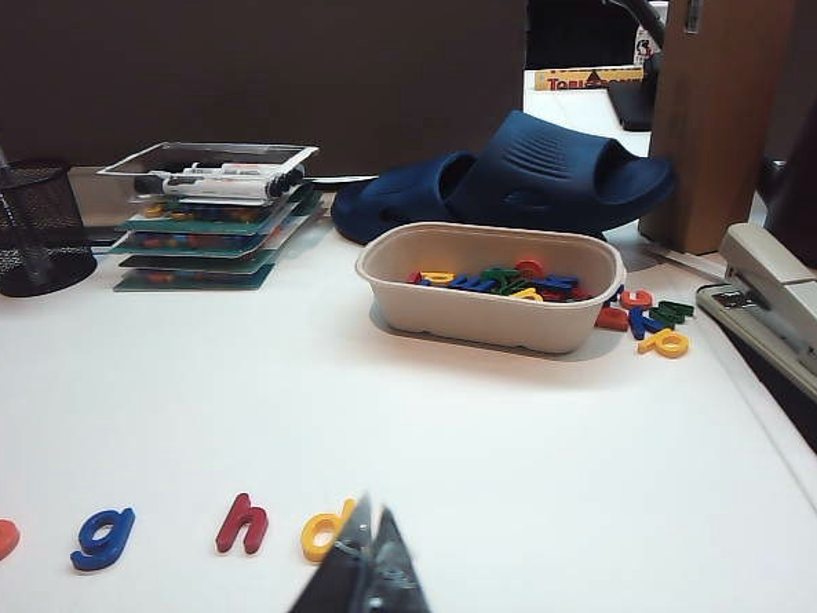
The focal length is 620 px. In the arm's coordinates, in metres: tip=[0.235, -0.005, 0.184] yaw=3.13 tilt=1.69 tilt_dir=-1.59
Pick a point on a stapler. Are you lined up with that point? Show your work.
Stapler: pixel (795, 310)
Where the gripper would land, going straight down: below the image
Gap right in the image ≈ 0.221 m
Gap up in the image ≈ 0.277 m
Image right, in the arm's axes = (cos(yaw), sin(yaw)) = (cos(3.13), sin(3.13)) = (-1.000, 0.012)
Image up, in the arm's axes = (-sin(yaw), cos(yaw)) = (-0.012, -1.000)
Move = gap right × image right + gap up × image up = 0.221 × (-1.000, 0.012) + 0.277 × (-0.012, -1.000) = (-0.224, -0.274) m
Goal = tip + move = (0.235, -0.005) + (-0.224, -0.274) = (0.011, -0.279) m
Length of the move = √((-0.224)² + (-0.274)²) = 0.354 m
Lined up (within 0.02 m)? 0.354 ≥ 0.02, so no
